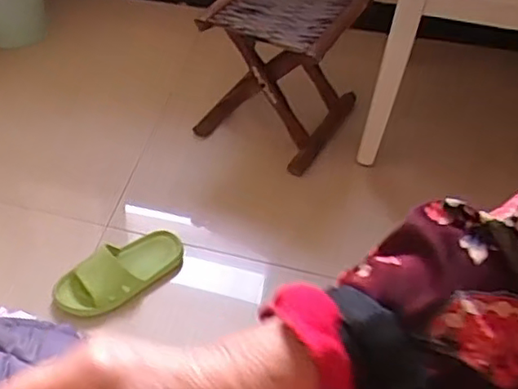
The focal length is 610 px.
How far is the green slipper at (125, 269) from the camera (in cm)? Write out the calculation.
Edges: (55, 307), (180, 239)
True size parallel to the image plane: about 24.2 cm
Size in pixels = sqrt((180 - 55)^2 + (307 - 239)^2) = 142 px
Distance = focal length * true size / size in pixels = 610 * 24.2 / 142 = 104.0 cm
